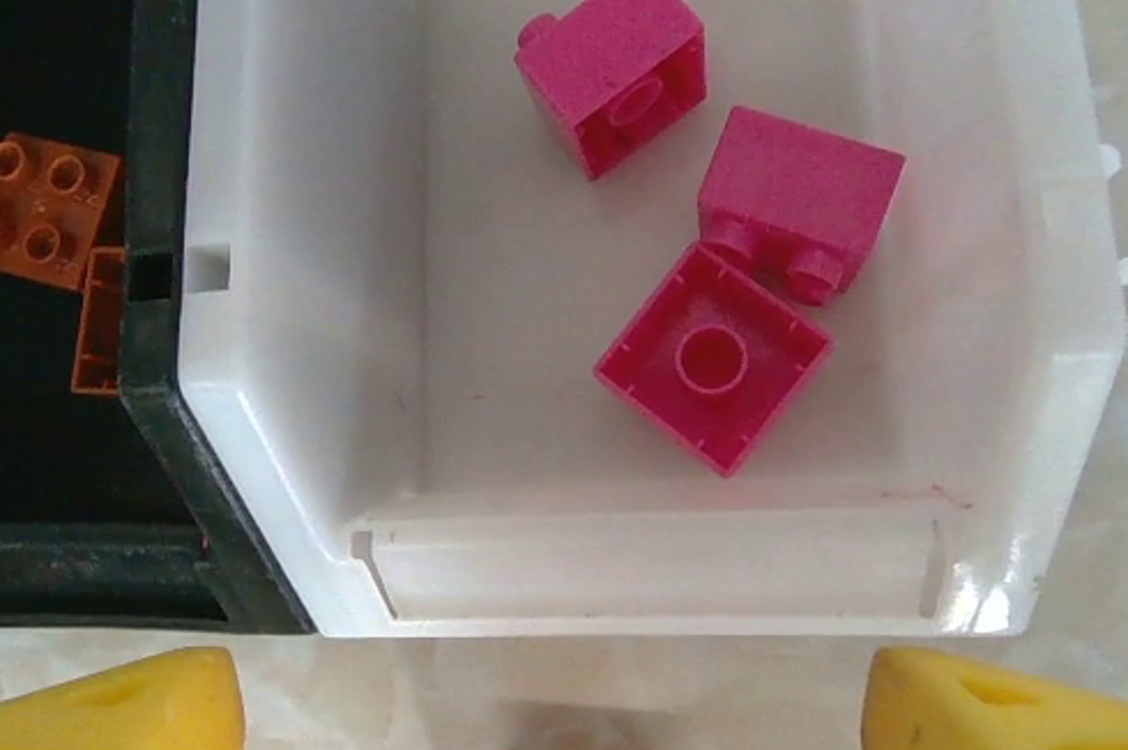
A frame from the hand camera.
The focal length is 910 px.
Query: The white container seen at (413, 284) is the destination. Which way should the pink lego seen at (618, 67) be pushed: left or right?
Result: Left.
Query: Would a 2 cm gap between the fingers be too small for the pink lego seen at (618, 67)? Write 1 for yes and 0 for no.
Result: 1
